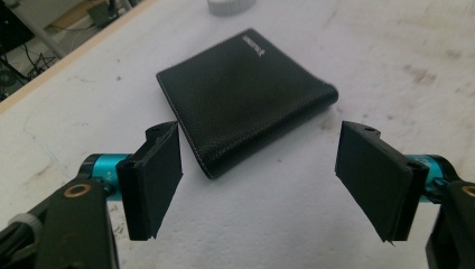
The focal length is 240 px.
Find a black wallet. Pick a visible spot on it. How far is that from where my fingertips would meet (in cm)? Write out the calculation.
Where the fingertips would meet: at (259, 147), depth ≈ 11.2 cm
Black wallet: at (241, 92), depth ≈ 17.1 cm
Ahead = object depth - fingertip depth = 17.1 - 11.2 = 5.9 cm
Right of the fingertips ≈ -0.7 cm
Down from the fingertips ≈ -3.5 cm
Straight-line distance = sqrt(ahead^2 + right^2 + down^2) = sqrt(5.9^2 + (-0.7)^2 + (-3.5)^2) = 6.9 cm
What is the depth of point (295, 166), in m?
0.147
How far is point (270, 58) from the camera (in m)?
0.186
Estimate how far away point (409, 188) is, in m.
0.068
